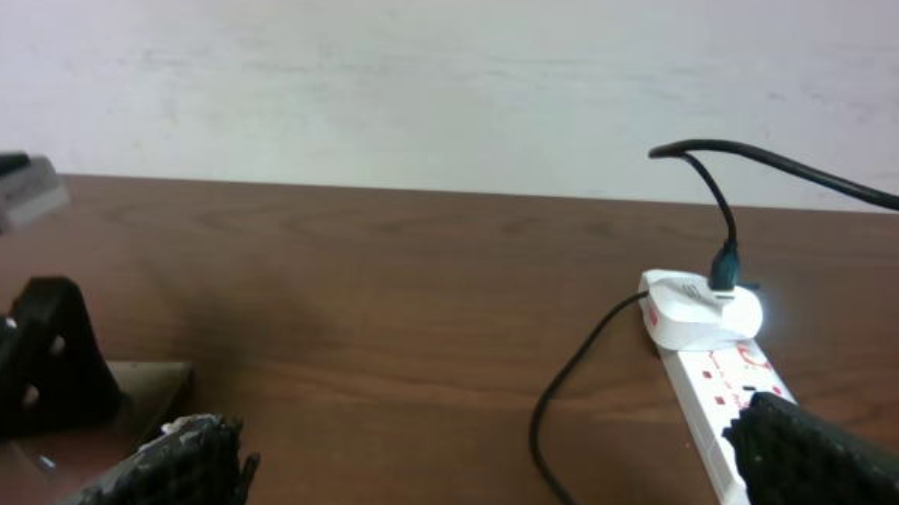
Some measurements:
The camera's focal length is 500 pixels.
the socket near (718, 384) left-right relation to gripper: Right.
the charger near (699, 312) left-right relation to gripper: Right.
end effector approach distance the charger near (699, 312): 222 mm.
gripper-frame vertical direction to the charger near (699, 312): Down.
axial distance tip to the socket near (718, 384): 179 mm.
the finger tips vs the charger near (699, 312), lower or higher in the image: Lower.
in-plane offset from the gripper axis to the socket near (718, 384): Right by 150 mm; down by 122 mm.
